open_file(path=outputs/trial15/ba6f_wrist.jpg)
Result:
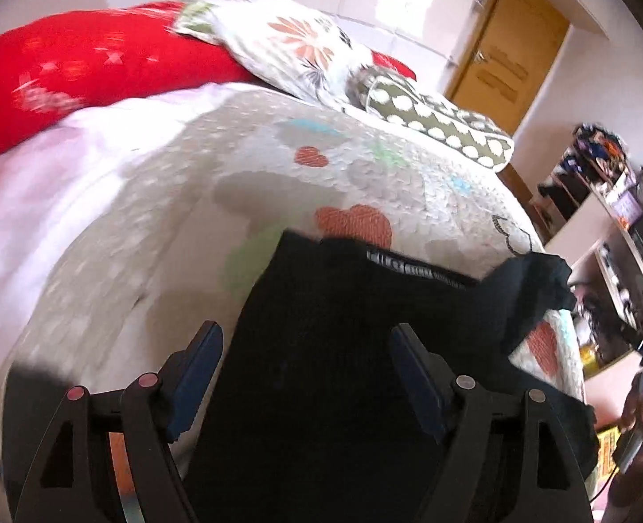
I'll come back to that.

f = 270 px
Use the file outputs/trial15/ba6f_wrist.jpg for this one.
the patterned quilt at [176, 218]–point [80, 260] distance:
0.106 m.
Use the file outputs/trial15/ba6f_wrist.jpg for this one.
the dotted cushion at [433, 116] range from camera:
0.509 m.
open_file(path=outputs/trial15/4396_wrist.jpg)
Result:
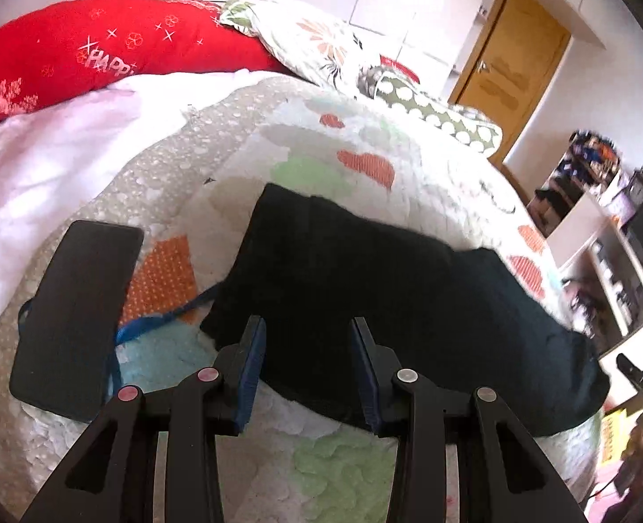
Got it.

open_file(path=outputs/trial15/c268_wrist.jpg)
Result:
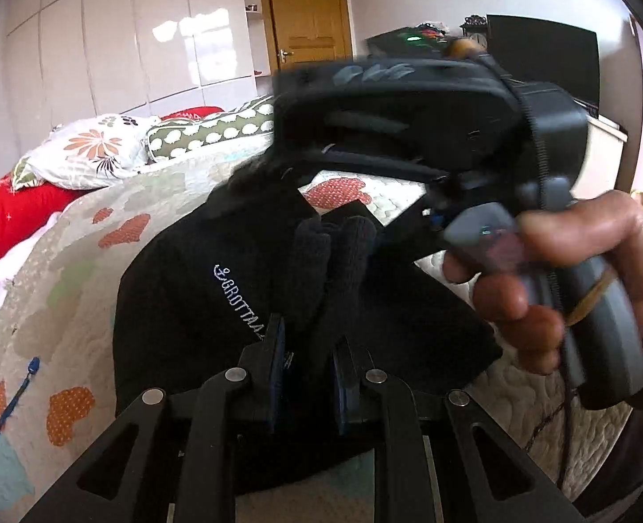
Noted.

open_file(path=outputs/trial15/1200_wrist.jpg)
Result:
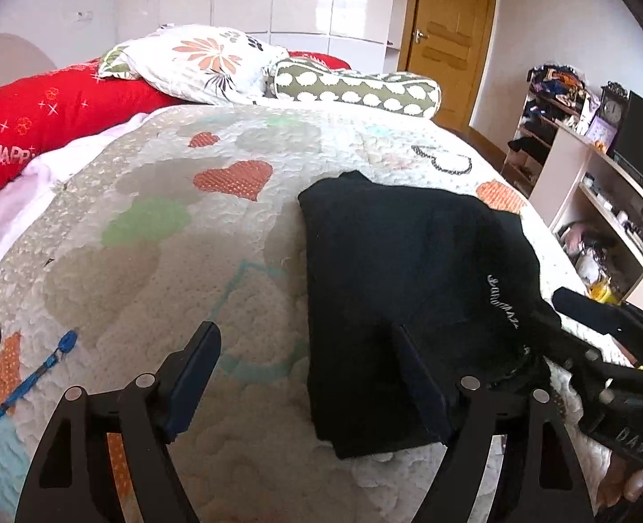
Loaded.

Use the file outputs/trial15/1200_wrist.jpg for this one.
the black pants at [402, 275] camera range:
0.152 m.
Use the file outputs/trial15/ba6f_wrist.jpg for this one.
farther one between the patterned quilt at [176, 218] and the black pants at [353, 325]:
The patterned quilt.
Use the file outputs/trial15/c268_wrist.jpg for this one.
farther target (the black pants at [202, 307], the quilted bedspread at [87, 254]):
The quilted bedspread.
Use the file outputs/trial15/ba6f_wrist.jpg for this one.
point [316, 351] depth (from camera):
0.181 m.
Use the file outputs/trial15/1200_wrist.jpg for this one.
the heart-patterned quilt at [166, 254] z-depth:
0.194 m.
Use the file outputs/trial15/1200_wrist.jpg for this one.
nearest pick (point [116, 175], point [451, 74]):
Point [116, 175].
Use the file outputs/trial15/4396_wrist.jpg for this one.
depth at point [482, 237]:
0.351 m.
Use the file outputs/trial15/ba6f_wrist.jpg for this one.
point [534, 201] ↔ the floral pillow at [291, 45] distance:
2.292 m.
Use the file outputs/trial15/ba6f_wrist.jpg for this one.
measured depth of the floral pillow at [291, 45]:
0.410 m.
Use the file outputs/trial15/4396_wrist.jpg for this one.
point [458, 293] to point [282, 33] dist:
0.635 m.
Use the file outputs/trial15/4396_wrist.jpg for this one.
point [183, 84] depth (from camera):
0.398 m.
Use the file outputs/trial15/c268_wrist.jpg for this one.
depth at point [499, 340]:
0.147 m.
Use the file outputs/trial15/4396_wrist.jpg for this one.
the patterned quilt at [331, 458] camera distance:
0.136 m.
